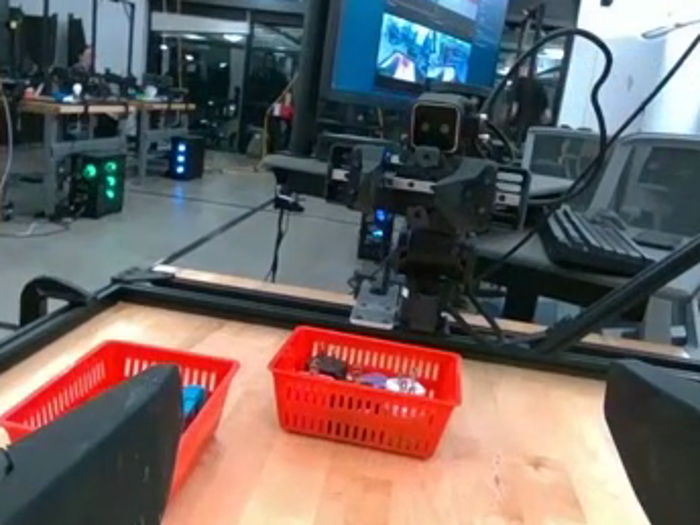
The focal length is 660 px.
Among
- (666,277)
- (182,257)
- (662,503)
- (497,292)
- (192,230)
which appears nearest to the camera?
(662,503)

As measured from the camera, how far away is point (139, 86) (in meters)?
5.20

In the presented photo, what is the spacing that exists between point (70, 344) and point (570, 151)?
2.96m

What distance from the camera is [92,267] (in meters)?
3.54

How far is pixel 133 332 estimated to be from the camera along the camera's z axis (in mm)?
700

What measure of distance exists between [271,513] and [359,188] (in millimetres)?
284

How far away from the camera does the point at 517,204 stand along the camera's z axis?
1.909 ft

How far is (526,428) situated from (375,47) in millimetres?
805

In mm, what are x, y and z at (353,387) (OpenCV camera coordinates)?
(2, 97, 511)

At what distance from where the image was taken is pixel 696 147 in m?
1.81

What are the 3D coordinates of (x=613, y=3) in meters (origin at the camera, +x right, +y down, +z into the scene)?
(1.913, -1.887, 4.848)

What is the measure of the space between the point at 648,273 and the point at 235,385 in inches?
17.86

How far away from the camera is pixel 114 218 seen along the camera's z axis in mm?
4722

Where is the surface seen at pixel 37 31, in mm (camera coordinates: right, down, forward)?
(-2197, -1621, 4558)

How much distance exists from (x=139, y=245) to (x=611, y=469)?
153.68 inches

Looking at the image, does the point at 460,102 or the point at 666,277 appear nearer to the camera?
the point at 460,102

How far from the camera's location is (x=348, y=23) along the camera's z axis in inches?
44.21

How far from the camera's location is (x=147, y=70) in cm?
563.1

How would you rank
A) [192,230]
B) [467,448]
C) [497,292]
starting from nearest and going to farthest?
[467,448] < [497,292] < [192,230]

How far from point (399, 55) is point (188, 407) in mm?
939

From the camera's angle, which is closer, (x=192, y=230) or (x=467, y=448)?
(x=467, y=448)

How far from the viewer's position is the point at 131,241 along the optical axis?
4146mm

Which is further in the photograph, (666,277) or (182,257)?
(182,257)
